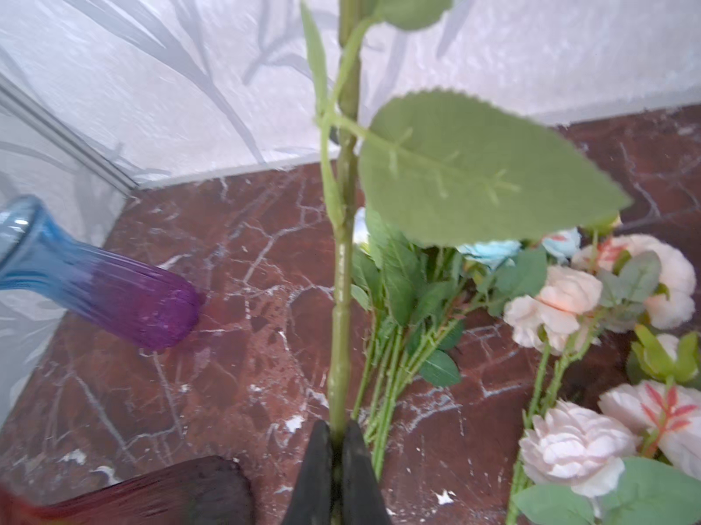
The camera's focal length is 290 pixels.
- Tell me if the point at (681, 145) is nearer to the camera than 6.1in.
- nope
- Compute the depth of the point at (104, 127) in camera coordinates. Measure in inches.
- About 22.2in.
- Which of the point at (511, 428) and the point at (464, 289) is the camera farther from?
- The point at (464, 289) is the farther one.
